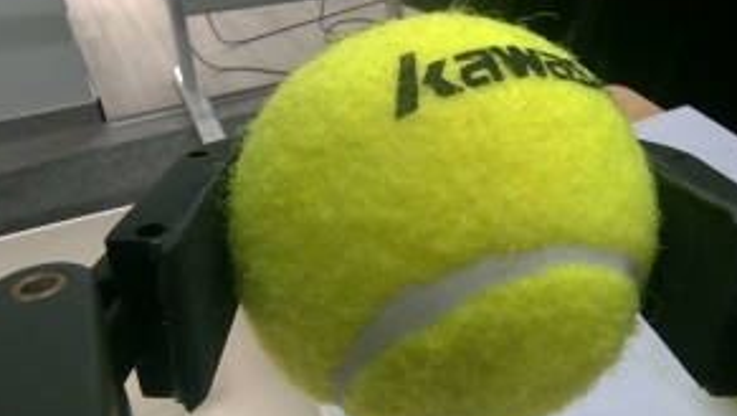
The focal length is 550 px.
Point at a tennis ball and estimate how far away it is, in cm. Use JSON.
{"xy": [441, 196], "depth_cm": 7.2}
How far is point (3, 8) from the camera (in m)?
1.42
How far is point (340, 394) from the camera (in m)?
0.09
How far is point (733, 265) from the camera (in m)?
0.08
